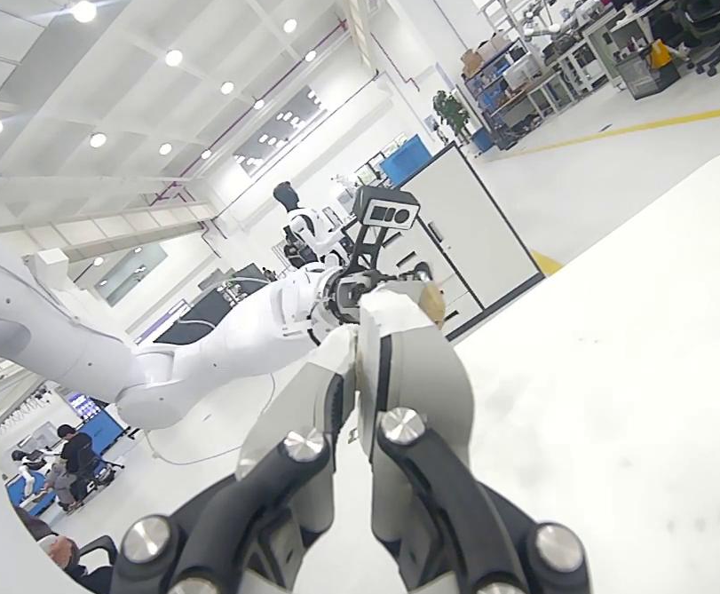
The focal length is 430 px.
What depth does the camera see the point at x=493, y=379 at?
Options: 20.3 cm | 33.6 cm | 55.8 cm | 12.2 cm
55.8 cm
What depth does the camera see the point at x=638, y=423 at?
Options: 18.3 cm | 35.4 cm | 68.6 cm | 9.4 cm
35.4 cm
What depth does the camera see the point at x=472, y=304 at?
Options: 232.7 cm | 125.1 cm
232.7 cm
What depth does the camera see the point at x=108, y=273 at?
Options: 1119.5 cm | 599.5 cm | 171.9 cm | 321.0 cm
599.5 cm
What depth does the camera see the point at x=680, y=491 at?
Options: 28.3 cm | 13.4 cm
28.3 cm
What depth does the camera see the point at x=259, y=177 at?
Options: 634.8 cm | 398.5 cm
634.8 cm
